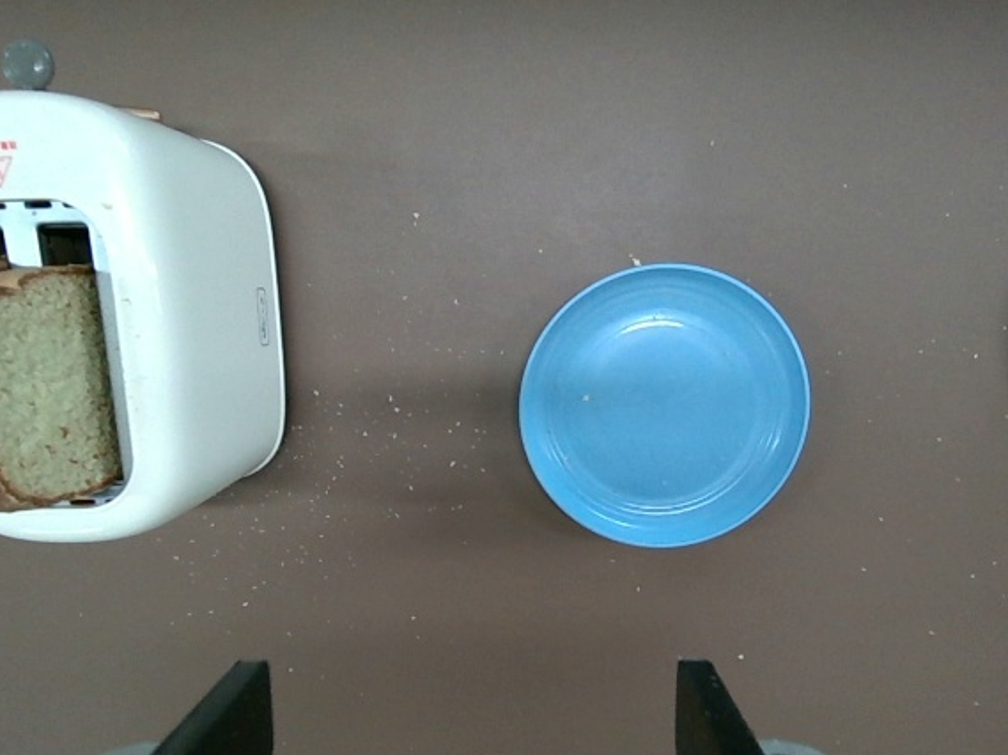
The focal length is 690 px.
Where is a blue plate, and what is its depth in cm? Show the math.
Pixel: (665, 406)
Endpoints: (519, 405), (808, 405)
Apparent span = 808 − 519 = 289 px
Real span ≈ 19.9 cm
Depth = focal length × real span ÷ apparent span = 690 × 19.9 ÷ 289 = 47.5 cm
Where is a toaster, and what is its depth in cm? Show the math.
Pixel: (59, 178)
Endpoints: (100, 103), (131, 534)
Apparent span = √((131 − 100)² + (534 − 103)²) = 432 px
Real span ≈ 21.0 cm
Depth = focal length × real span ÷ apparent span = 690 × 21.0 ÷ 432 = 33.5 cm
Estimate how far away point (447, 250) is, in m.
0.477
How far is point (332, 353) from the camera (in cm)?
49.2
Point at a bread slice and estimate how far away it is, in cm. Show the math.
Pixel: (31, 420)
Endpoints: (12, 269), (38, 505)
Apparent span = √((38 − 12)² + (505 − 269)²) = 237 px
Real span ≈ 10.3 cm
Depth = focal length × real span ÷ apparent span = 690 × 10.3 ÷ 237 = 30.0 cm
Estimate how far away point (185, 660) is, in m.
0.542
